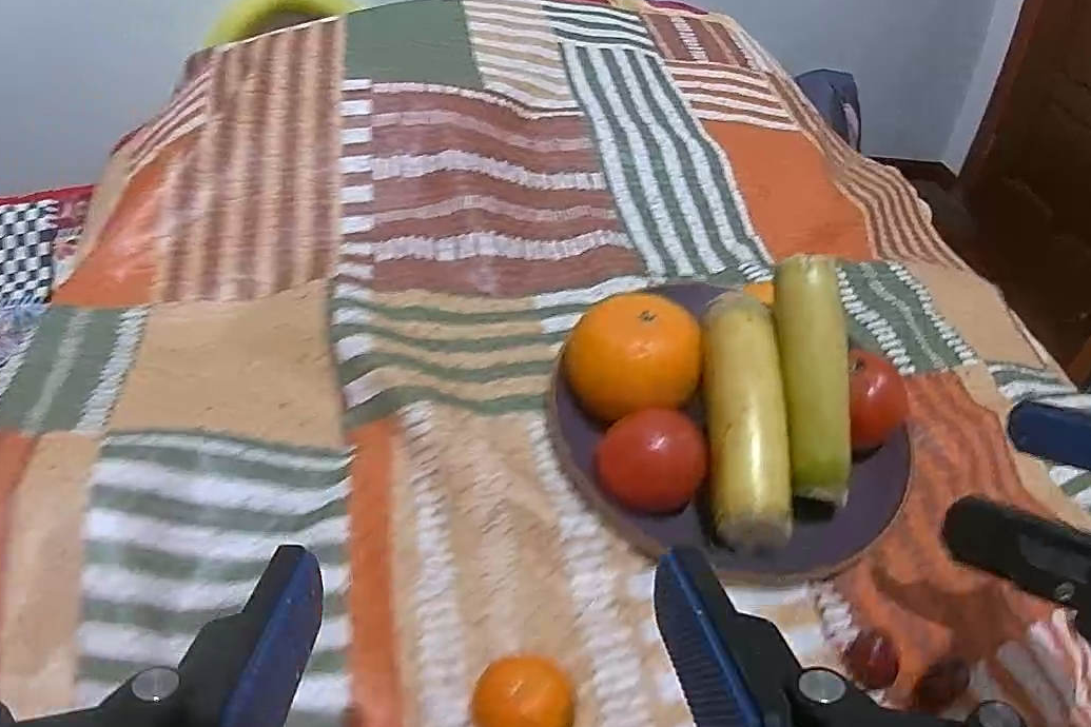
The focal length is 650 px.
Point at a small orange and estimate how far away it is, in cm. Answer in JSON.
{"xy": [634, 351], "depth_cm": 28.5}
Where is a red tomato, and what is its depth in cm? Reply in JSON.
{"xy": [650, 459], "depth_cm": 26.0}
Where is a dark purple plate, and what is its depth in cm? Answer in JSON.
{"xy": [826, 541], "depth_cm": 26.0}
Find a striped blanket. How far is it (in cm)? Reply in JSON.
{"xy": [317, 298], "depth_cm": 35.8}
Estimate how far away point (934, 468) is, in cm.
28.2
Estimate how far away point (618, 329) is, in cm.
29.1
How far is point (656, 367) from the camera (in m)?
0.284
